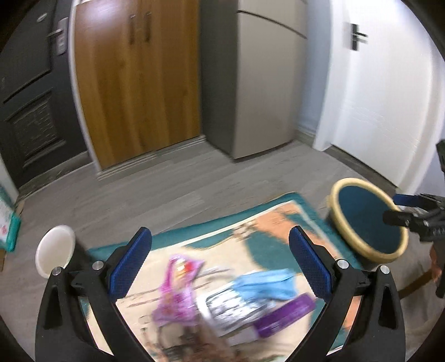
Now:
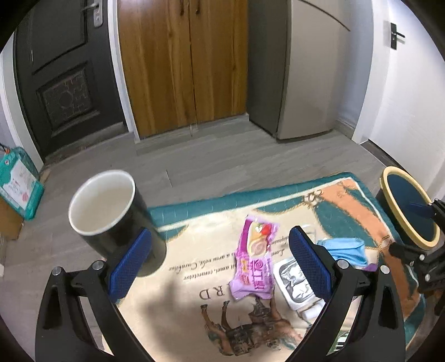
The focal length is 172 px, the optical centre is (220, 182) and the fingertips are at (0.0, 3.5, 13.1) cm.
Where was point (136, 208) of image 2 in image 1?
[79, 255]
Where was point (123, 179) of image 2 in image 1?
[66, 234]
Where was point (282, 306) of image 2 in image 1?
[208, 332]
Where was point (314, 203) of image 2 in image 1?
[246, 234]
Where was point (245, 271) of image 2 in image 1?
[168, 303]
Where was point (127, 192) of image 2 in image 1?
[70, 243]
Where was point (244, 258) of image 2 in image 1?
[167, 292]
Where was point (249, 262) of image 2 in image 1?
[171, 296]
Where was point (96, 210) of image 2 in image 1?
[54, 255]
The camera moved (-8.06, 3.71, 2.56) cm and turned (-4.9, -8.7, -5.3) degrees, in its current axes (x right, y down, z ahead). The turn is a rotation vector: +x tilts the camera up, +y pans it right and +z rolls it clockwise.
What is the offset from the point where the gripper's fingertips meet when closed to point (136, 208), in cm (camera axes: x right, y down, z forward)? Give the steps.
Same point in image 1: (79, 255)
Lens distortion: too large to triangulate
Depth by eye ≈ 13.9 cm
Right of the camera ≈ -7.5 cm
Down from the camera ≈ 2.3 cm
Offset = (right, down, depth) − fingertips = (-7.5, 2.3, 13.9) − (0.0, 3.5, 13.1) = (-7.5, -1.2, 0.8) cm
Between the fingers? no
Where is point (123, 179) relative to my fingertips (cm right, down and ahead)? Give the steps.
Same point in image 1: (66, 234)
Lens distortion: too large to triangulate
Depth by eye ≈ 15.1 cm
Right of the camera ≈ -9.6 cm
Down from the camera ≈ -0.3 cm
Offset = (right, down, depth) − fingertips = (-9.6, -0.3, 15.1) − (0.0, 3.5, 13.1) = (-9.6, -3.8, 2.0) cm
Between the fingers? no
